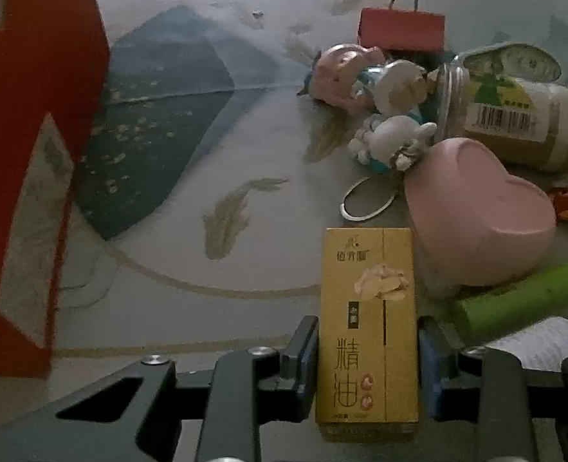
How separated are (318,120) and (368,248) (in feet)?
0.395

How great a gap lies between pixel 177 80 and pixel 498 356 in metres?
0.243

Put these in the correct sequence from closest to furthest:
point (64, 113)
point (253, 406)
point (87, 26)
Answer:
point (253, 406) < point (64, 113) < point (87, 26)

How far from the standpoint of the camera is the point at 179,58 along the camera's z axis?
28.9 centimetres

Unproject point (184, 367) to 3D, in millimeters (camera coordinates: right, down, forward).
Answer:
(-42, 55, 188)

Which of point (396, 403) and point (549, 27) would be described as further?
point (549, 27)

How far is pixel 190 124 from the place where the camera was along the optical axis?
0.844ft

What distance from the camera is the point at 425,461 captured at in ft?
0.511

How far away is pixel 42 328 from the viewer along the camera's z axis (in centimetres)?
18.4

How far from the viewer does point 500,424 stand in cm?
7.0

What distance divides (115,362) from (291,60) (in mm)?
199

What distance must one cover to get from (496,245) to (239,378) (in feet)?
0.408

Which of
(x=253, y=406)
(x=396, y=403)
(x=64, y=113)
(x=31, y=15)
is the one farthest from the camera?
(x=64, y=113)

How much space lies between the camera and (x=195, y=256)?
8.44 inches

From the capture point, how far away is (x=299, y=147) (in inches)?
9.65

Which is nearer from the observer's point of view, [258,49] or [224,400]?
[224,400]

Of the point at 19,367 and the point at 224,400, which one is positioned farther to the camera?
the point at 19,367

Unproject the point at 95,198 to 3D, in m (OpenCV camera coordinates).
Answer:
(-0.097, -0.015, 0.233)

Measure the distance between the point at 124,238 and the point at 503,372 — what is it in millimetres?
180

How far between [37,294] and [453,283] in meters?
0.174

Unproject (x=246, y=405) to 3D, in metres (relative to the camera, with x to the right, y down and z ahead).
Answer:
(-0.008, 0.032, 0.084)

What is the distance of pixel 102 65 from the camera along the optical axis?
271 mm

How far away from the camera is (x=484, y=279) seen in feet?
0.596
